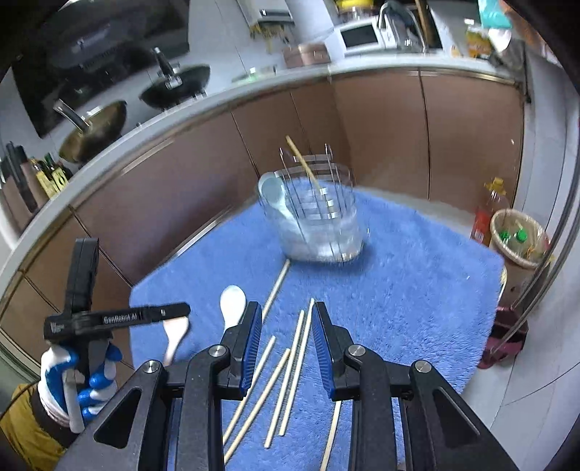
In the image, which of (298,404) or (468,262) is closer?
(298,404)

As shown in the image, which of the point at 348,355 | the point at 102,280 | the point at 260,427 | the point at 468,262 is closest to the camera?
the point at 348,355

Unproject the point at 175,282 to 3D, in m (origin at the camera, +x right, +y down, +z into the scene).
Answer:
(-0.249, 0.067, 0.452)

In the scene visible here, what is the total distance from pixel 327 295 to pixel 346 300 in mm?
30

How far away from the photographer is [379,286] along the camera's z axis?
297 millimetres

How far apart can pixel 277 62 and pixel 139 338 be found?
1741mm

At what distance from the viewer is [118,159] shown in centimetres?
41.6

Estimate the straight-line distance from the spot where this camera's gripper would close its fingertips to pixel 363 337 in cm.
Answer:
16.9

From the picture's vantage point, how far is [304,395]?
219 millimetres

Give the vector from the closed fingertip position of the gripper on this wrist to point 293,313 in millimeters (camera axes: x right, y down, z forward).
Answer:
(9, 52, 182)

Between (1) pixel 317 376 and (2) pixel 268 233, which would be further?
(2) pixel 268 233

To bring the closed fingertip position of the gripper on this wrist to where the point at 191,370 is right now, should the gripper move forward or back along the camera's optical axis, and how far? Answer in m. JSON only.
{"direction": "back", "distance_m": 0.065}

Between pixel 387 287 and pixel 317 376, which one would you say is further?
pixel 387 287

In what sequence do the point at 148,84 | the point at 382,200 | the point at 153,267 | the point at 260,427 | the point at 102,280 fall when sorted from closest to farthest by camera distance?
the point at 260,427 → the point at 382,200 → the point at 102,280 → the point at 153,267 → the point at 148,84

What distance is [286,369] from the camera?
0.248 m

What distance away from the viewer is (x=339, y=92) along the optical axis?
0.859 meters

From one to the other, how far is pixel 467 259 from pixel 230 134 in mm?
705

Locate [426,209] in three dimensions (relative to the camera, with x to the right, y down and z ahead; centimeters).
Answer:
(72.5, -22.1, 97.8)

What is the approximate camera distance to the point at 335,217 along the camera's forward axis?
0.966 feet

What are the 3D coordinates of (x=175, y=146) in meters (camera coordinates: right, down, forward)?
(-0.313, -0.297, 0.522)

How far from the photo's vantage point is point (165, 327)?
0.334m

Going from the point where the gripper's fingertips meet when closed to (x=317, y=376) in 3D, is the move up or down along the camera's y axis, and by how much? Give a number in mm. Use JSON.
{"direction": "down", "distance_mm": 110}

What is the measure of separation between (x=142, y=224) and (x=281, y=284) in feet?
1.474

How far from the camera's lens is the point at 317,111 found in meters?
0.846

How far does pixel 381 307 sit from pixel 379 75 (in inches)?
37.51

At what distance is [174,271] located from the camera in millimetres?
482

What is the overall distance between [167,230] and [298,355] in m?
0.528
